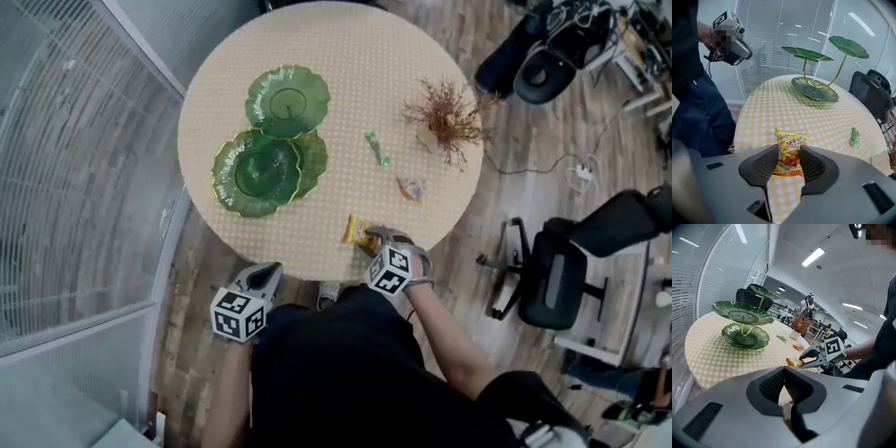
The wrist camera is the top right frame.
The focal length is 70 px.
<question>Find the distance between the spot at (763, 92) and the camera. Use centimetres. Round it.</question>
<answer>29 cm.</answer>
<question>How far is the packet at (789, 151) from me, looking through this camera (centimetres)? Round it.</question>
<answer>11 cm.</answer>
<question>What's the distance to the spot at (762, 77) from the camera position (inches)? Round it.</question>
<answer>35 in.</answer>
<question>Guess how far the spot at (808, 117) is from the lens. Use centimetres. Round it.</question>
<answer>22 cm.</answer>
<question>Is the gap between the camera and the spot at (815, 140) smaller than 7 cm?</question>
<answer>No.</answer>
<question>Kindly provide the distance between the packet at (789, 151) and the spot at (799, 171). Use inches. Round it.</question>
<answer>2 in.</answer>
